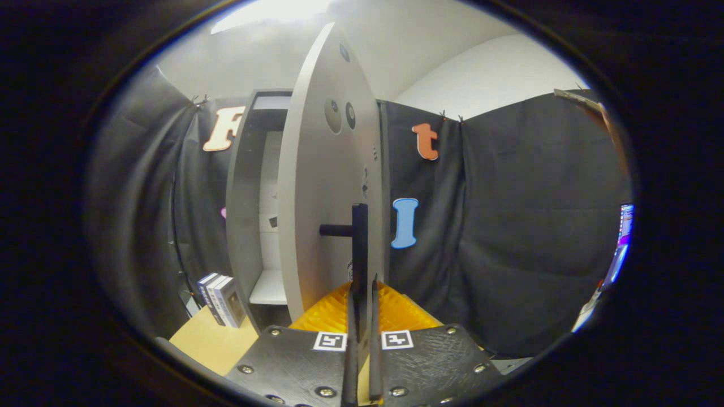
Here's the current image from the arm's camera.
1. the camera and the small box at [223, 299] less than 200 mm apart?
No.
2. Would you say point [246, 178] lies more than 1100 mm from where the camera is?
No.
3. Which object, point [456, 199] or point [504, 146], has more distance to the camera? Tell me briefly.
That would be point [456, 199].
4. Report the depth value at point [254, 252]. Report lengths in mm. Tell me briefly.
I'd say 489 mm.
